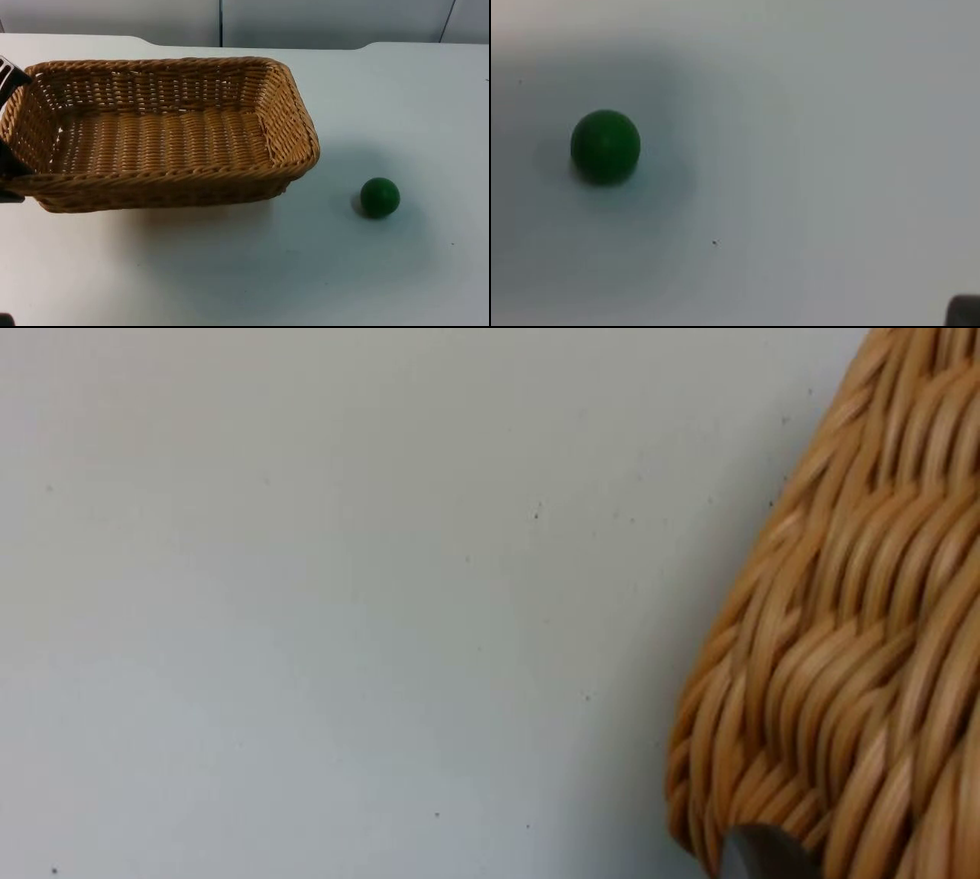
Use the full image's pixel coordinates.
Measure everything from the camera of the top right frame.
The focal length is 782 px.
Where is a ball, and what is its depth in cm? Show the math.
Pixel: (605, 147)
Edges: (605, 109), (605, 186)
Apparent span = 186 - 109 = 77 px
Real span ≈ 4.7 cm
Depth = focal length · real span / apparent span = 782 · 4.7 / 77 = 47.7 cm
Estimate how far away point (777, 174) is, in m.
0.501
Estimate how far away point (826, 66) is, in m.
0.568
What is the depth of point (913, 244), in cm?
46.4
